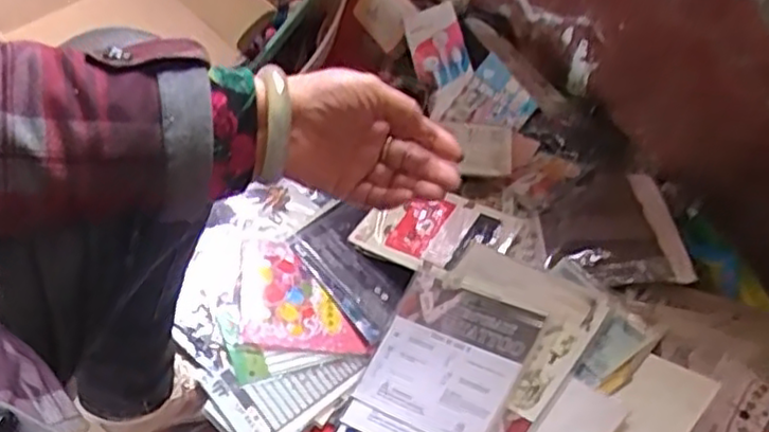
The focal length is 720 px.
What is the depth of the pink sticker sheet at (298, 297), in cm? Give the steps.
Opposite edges: (242, 342), (365, 342)
Real size ≈ 14.7 cm
Apparent size = 365 − 242 = 123 px
Depth = focal length × real size / apparent size = 720 × 14.7 / 123 = 86.0 cm
